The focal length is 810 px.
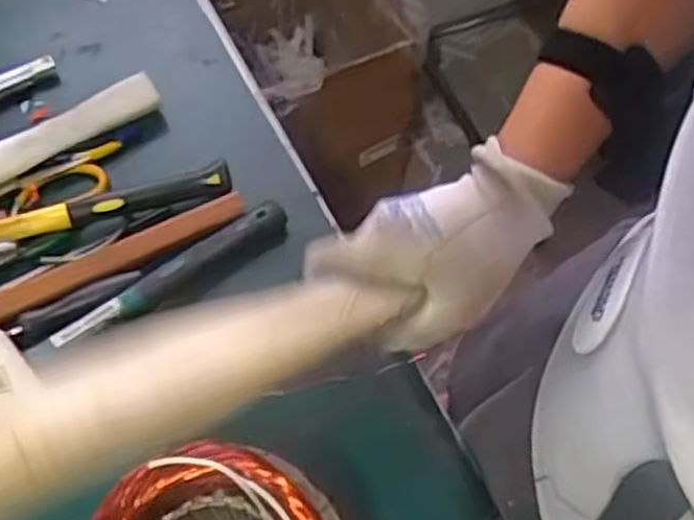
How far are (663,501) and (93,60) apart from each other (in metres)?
0.66

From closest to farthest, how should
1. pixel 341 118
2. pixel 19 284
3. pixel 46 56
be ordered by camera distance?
pixel 19 284 < pixel 46 56 < pixel 341 118

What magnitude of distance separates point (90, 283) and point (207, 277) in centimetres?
9.5

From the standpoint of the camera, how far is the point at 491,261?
44.0cm

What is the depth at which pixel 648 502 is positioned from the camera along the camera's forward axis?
36.0cm

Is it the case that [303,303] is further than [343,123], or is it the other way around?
[343,123]

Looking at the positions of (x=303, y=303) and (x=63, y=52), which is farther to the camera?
(x=63, y=52)

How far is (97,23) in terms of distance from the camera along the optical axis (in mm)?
817

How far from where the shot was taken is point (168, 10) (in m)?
0.83

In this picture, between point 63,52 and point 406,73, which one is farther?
point 406,73

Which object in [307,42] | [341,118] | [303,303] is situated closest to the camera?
[303,303]

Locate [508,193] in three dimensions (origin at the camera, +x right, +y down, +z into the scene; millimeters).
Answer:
(87, -35, 441)

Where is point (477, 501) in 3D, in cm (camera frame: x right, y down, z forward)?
(9.6, 17.8, 59.9)

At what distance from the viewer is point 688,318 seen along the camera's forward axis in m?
0.29

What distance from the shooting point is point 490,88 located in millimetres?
2015

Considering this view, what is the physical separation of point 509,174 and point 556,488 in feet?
0.56

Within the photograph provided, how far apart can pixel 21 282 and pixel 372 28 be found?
2.962 ft

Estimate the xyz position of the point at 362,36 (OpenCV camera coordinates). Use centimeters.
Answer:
(2.6, -38.3, 140.6)

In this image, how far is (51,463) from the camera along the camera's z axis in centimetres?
31.7

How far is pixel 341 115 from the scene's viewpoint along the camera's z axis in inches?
51.86

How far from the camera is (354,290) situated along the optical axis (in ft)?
1.35

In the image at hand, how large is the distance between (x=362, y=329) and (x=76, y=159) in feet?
1.38

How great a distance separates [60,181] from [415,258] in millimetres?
419
